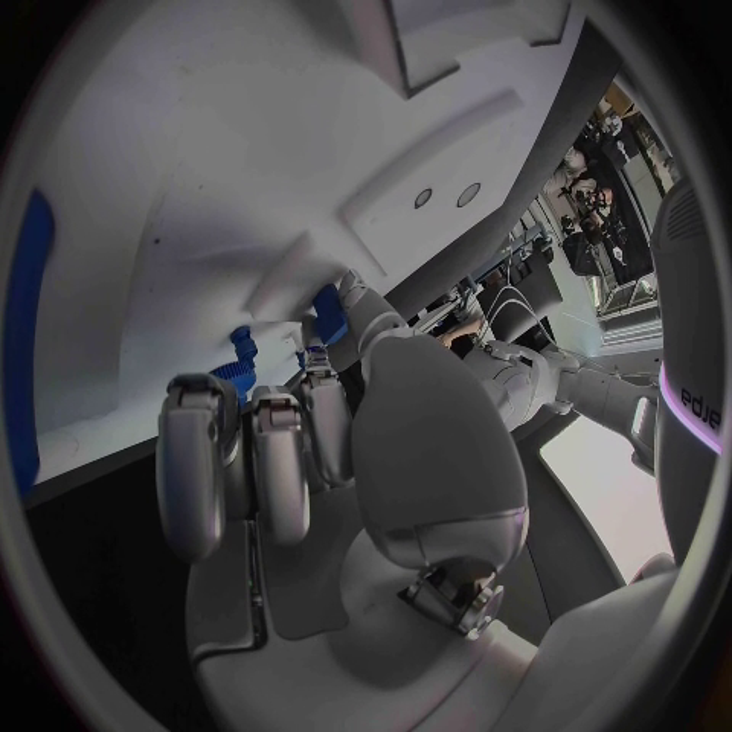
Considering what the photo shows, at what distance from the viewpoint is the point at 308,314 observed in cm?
14.4

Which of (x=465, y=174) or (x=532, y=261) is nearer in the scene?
(x=465, y=174)

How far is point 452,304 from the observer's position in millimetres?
1509

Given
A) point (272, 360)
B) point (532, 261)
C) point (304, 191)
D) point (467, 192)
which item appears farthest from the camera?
point (532, 261)

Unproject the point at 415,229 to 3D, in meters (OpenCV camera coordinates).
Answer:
(0.038, -0.075, 0.128)

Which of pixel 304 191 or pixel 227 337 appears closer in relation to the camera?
pixel 304 191

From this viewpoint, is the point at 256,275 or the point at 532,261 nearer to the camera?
the point at 256,275

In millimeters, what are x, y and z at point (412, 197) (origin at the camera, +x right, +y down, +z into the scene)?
(27, -71, 92)

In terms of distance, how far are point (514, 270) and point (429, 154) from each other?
5.096ft

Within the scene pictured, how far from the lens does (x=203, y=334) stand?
9.3 cm

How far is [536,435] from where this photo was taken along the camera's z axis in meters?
2.06

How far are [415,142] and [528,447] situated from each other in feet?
9.87

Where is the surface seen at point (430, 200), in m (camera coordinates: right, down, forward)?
(0.042, -0.078, 0.103)

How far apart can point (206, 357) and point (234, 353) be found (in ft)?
0.08

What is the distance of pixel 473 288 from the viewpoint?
1134 millimetres

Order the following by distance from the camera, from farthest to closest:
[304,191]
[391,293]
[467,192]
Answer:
[391,293], [467,192], [304,191]

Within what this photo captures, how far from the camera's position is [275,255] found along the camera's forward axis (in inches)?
3.32

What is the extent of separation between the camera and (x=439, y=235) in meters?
0.16

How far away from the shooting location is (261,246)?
0.07m

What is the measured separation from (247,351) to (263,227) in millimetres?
67

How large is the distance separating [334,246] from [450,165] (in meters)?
0.07

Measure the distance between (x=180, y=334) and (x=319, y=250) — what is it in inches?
3.06

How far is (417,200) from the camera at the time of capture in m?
0.10
